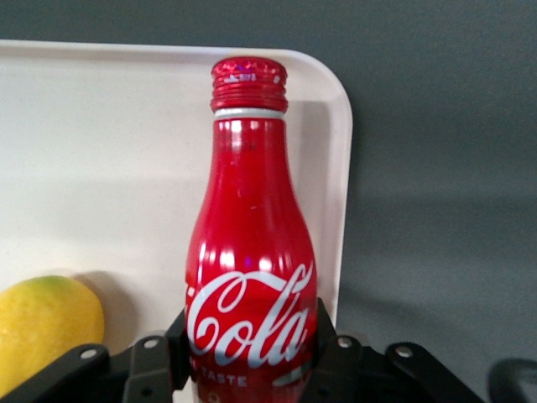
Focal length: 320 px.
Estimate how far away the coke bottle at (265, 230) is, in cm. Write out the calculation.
Actual span ≈ 4.0 cm
Edges: (194, 230), (306, 230)
Apparent span = 306 − 194 = 112 px
Depth = focal length × actual span ÷ apparent span = 320 × 4.0 ÷ 112 = 11.4 cm
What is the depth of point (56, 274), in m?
0.185
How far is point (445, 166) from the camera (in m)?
0.167
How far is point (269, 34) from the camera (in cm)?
16.7
